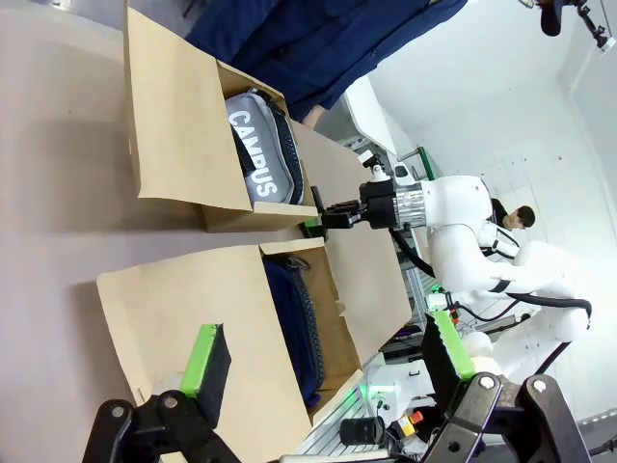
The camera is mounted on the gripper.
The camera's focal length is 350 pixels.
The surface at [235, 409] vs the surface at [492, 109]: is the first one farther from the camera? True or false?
false

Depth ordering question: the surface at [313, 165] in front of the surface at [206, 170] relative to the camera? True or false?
false

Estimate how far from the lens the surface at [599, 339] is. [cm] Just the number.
231.8

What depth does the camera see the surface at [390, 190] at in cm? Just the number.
61.6

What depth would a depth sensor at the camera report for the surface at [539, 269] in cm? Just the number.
56.1

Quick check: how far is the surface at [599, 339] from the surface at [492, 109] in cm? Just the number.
244.6

